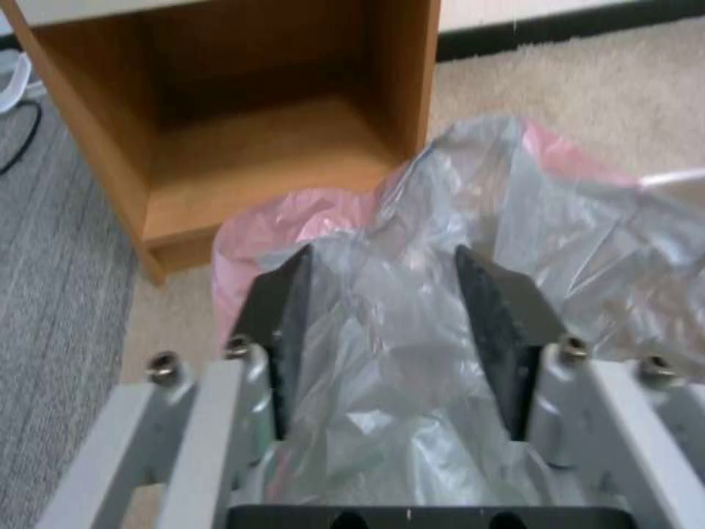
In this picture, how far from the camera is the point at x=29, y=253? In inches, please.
21.7

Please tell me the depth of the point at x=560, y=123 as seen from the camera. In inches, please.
27.8

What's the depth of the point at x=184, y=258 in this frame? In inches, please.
20.1

